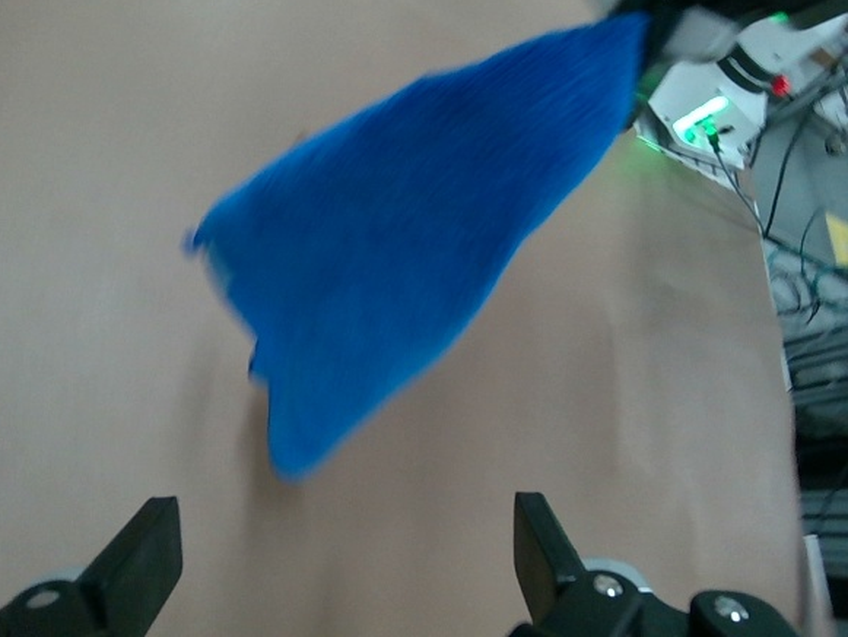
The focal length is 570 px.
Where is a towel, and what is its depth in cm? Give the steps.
Pixel: (410, 228)
Edge pixels: (256, 344), (628, 15)
Size in pixels = sqrt((628 - 256)^2 + (344 - 15)^2) = 497 px
Physical size ≈ 21.1 cm
Distance = focal length * physical size / size in pixels = 570 * 21.1 / 497 = 24.2 cm
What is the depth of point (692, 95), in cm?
81.0
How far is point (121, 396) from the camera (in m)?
0.42
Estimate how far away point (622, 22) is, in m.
0.20
